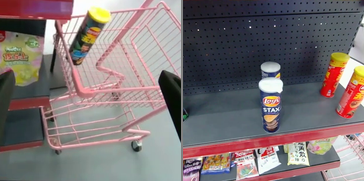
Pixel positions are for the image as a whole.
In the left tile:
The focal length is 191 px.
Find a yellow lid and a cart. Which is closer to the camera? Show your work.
Yellow lid: at (100, 15), depth ≈ 53.2 cm
Cart: at (147, 54), depth ≈ 172.9 cm
Compare the depths: 53.2 < 172.9
Closer: yellow lid
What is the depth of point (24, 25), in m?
0.763
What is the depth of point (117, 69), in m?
1.531
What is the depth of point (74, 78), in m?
0.511
